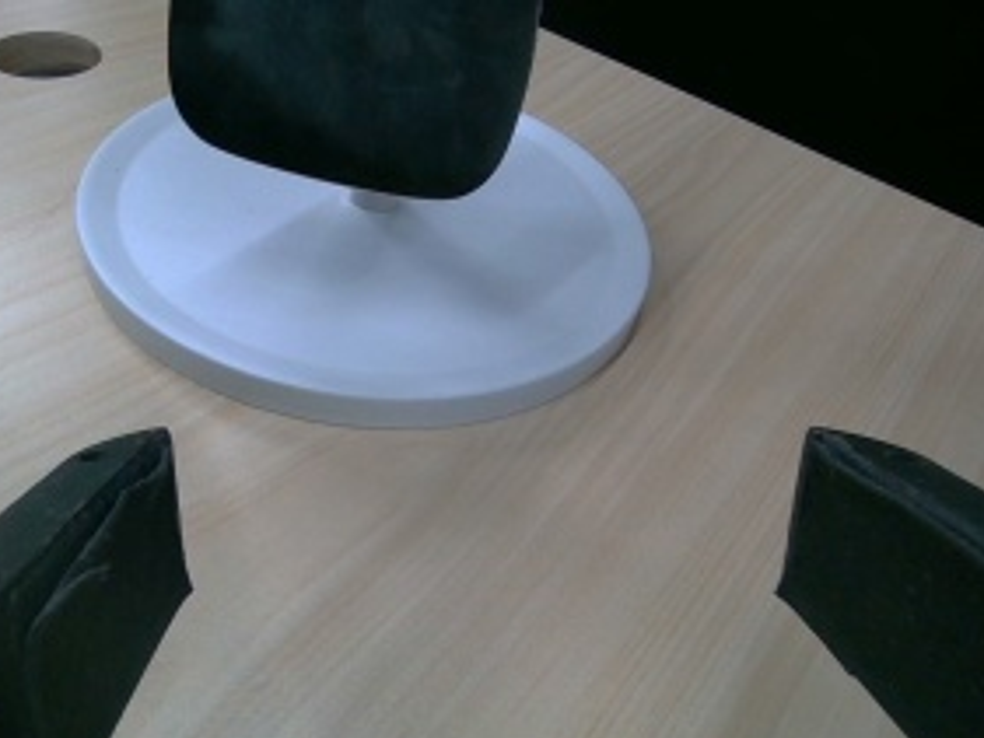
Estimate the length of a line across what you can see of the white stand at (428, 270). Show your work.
True size ≈ 18.8 cm
Opposite edges: (89, 254), (645, 281)
Size in the image = √((645 - 89)² + (281 - 254)²) = 557 px
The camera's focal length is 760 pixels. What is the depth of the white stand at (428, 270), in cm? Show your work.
Depth = focal length × true size / size in the image = 760 × 18.8 / 557 = 25.7 cm
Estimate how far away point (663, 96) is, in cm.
40.5
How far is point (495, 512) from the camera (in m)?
0.208
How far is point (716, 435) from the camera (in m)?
0.239
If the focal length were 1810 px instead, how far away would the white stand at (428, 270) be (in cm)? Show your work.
Depth = focal length × true size / size in the image = 1810 × 18.8 / 557 = 61.1 cm
